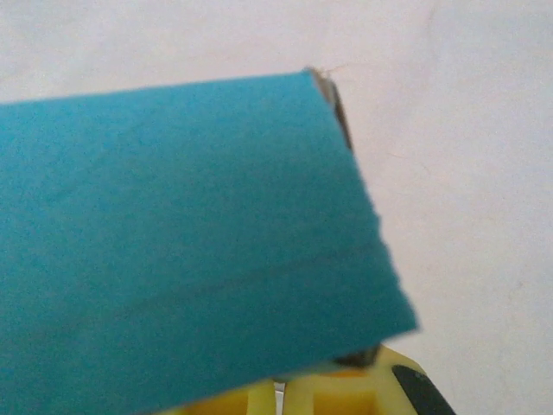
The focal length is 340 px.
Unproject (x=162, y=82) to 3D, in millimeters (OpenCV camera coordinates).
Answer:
(-64, -72, 195)

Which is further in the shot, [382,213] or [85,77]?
[85,77]

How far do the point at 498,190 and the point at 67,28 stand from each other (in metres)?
0.268

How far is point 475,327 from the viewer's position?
0.152 m

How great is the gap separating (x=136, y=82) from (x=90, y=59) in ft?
0.109

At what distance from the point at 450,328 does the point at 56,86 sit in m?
0.238

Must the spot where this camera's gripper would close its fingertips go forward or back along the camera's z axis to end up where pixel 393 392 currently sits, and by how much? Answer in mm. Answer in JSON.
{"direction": "back", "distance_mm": 38}

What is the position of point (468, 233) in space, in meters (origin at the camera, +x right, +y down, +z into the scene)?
(0.098, 0.013, 0.170)

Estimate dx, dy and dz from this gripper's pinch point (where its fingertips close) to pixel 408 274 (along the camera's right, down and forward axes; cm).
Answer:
(6.2, -0.2, 6.6)

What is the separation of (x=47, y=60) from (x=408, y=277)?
23.1 centimetres

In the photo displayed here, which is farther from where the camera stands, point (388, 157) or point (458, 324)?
point (388, 157)

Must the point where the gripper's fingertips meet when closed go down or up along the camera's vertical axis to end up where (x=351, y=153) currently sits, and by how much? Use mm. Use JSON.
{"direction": "up", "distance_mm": 62}

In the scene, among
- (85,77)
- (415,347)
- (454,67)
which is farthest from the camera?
(454,67)

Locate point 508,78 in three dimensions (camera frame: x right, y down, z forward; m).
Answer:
(0.151, -0.083, 0.217)

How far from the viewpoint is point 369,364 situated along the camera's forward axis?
66 mm

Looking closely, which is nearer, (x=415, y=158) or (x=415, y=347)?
(x=415, y=347)

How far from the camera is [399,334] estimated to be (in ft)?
0.478

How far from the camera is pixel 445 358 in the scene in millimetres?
146

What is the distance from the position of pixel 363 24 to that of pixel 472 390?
0.218 m

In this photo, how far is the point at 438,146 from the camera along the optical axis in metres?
0.191

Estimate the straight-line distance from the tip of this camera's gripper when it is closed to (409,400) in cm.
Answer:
4.5

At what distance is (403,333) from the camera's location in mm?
146

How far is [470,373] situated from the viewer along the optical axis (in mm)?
144

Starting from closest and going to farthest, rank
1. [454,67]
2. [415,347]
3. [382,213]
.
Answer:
[415,347] → [382,213] → [454,67]

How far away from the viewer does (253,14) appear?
22.3 centimetres

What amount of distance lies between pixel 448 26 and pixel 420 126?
9.4 centimetres

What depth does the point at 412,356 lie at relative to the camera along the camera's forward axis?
0.145m
